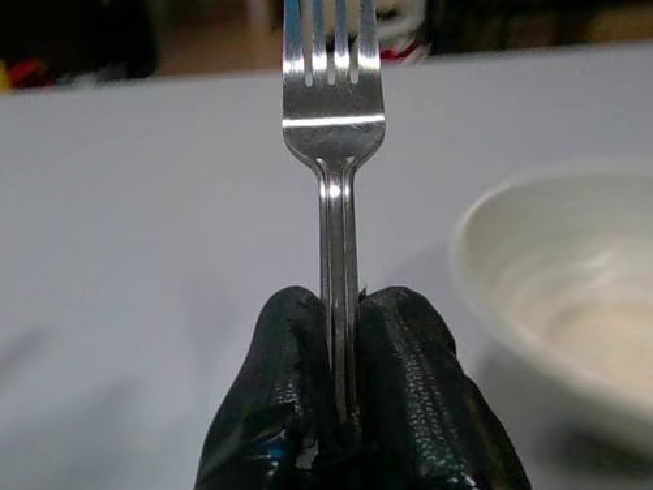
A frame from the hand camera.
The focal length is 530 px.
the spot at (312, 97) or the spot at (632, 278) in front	The spot at (312, 97).
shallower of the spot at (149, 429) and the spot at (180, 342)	The spot at (149, 429).
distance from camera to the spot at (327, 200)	11.4 centimetres.
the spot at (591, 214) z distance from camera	22.2 centimetres.
